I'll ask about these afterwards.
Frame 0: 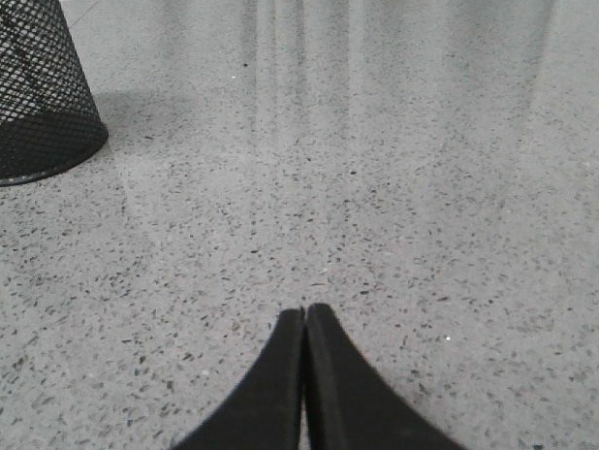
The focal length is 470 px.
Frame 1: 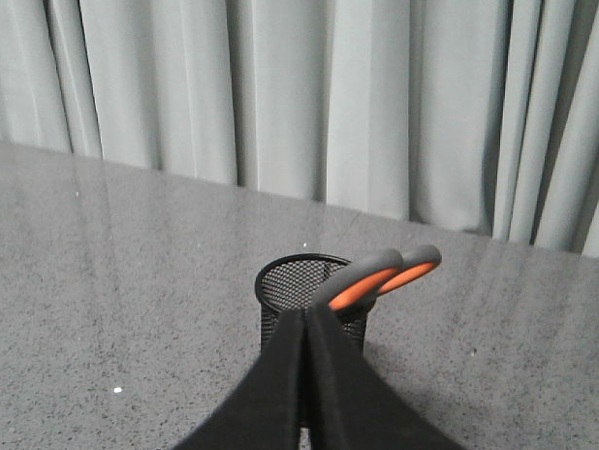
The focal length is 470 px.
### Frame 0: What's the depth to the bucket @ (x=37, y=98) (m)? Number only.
0.248

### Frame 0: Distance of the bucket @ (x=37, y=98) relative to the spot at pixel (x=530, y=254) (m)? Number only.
0.247

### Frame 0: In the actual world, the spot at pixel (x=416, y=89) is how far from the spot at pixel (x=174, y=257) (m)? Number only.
0.207

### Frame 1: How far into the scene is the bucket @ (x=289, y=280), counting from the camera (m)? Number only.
0.380

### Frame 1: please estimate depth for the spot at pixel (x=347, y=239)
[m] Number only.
0.634

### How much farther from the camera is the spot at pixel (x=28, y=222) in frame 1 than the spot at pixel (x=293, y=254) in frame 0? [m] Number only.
0.439

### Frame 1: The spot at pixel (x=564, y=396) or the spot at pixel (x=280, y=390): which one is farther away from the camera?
spot at pixel (x=564, y=396)

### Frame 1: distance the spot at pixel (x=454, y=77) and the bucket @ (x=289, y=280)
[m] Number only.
0.410

